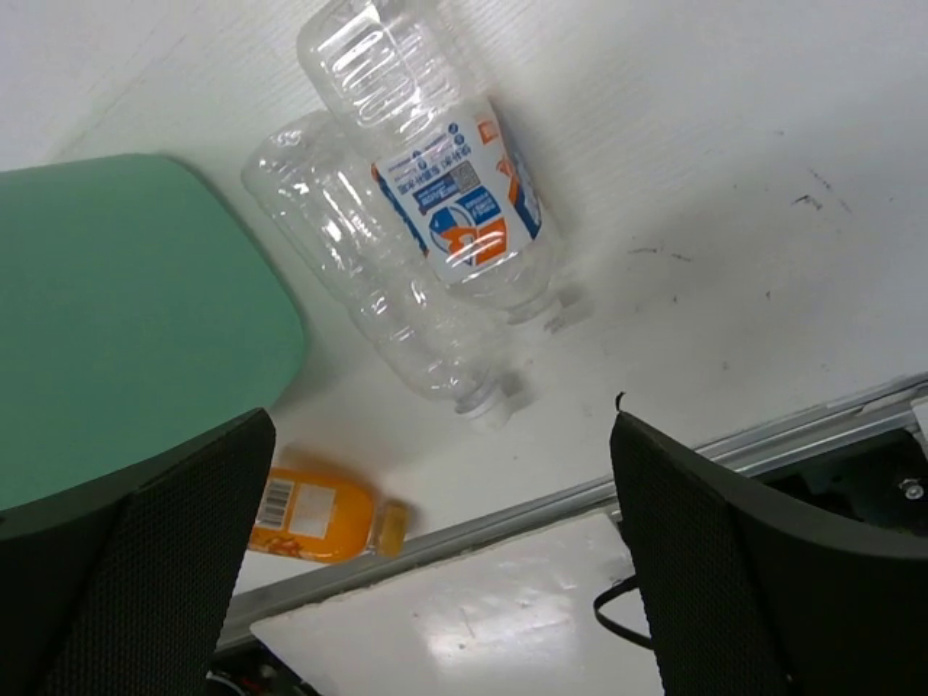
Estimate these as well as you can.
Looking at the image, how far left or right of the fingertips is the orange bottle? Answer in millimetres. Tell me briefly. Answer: Roughly 98 mm to the left for the orange bottle.
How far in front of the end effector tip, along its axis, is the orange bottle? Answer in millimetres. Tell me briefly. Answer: About 91 mm.
